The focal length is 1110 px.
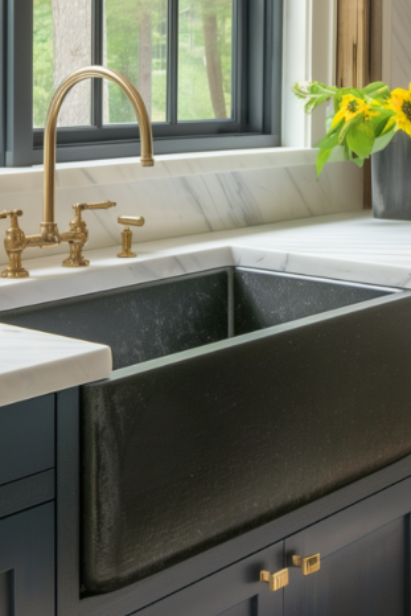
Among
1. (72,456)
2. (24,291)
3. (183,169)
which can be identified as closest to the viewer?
(72,456)

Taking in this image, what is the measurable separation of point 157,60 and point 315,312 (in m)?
0.82

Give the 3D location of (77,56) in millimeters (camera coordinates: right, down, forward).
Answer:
(-288, -564, 2451)

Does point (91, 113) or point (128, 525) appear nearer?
point (128, 525)

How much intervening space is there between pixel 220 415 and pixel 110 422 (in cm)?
20

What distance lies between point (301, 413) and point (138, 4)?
4.08 feet

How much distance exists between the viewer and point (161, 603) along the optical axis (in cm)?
156

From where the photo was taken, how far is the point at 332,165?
9.43 feet

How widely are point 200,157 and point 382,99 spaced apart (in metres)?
0.46

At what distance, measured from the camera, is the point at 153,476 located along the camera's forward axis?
1.48 meters

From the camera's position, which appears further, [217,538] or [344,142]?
[344,142]

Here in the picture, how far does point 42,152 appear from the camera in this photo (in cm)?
232

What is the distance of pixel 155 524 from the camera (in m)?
1.49

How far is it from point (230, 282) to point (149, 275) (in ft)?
0.76

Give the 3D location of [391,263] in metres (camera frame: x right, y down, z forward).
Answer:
(0.35, -0.08, 2.10)

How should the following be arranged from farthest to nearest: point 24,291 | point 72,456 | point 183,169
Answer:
point 183,169 → point 24,291 → point 72,456

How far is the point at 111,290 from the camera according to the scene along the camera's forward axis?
2.05m

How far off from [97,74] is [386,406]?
2.50 ft

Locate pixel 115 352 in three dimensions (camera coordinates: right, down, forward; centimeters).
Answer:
(-17, 8, 208)

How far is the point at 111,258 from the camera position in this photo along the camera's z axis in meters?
2.15

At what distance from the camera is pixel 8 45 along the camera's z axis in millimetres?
2197

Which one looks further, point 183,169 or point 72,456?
point 183,169

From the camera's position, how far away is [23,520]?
1360 mm
